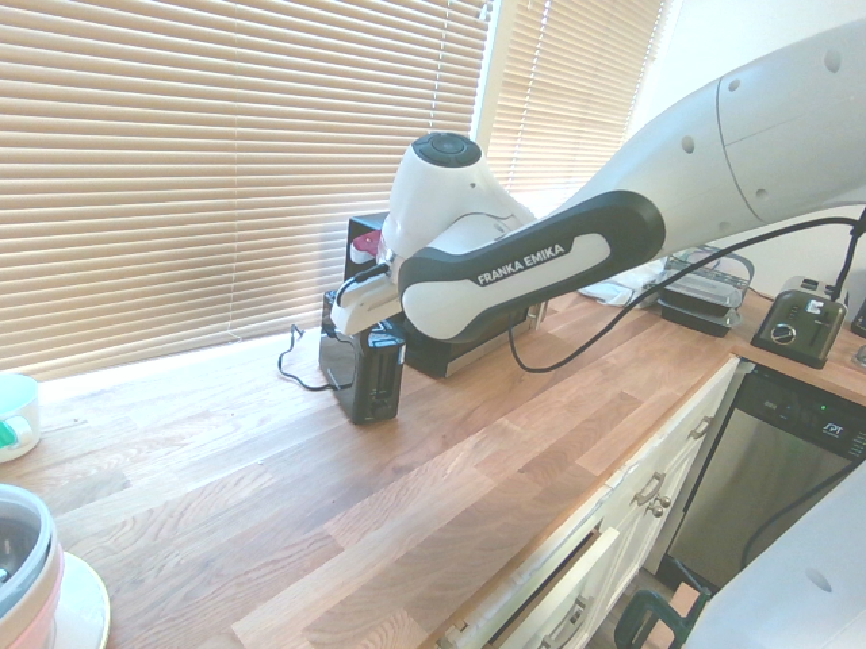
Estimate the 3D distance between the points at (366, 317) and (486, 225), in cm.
21.5
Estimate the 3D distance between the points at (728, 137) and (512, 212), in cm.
21.9
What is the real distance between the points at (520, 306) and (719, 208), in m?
0.163
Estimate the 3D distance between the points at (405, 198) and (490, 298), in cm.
15.7
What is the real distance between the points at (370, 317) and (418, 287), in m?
0.196
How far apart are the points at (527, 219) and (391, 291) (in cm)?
19.5
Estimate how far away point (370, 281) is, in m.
0.640
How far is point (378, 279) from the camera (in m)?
0.647
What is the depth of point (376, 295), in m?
0.645
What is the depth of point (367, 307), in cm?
66.0
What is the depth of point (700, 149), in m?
0.358
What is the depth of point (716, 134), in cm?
35.1
